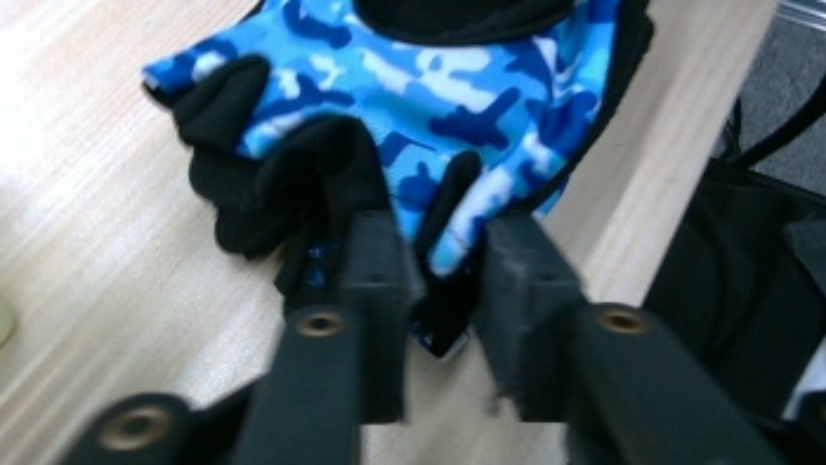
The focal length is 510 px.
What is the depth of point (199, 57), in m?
0.09
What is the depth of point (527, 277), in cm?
7.1
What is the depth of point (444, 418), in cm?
11.0
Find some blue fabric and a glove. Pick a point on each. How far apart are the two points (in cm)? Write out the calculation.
Blue fabric: pixel (494, 100), depth ≈ 8.5 cm
Glove: pixel (459, 41), depth ≈ 8.9 cm
Offset across the image ≈ 1.2 cm
Depth offset = 8.9 - 8.5 = 0.4 cm
Straight-line distance = √(offset across the image² + depth offset²) = √(1.2² + 0.4²) = 1.3 cm
